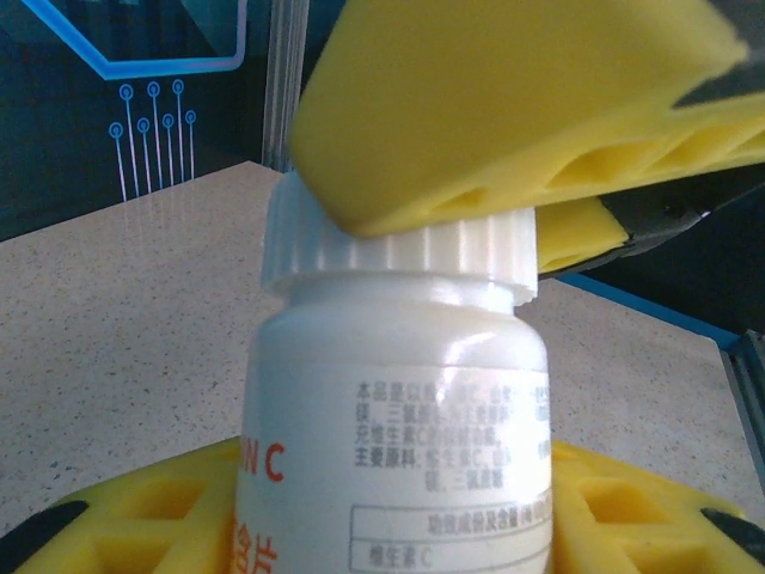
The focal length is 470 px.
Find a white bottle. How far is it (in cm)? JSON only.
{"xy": [397, 429], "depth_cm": 5.4}
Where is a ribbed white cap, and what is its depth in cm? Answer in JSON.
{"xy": [493, 248], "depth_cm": 6.5}
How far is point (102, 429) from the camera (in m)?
0.30
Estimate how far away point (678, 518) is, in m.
0.06
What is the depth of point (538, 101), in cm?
4.0
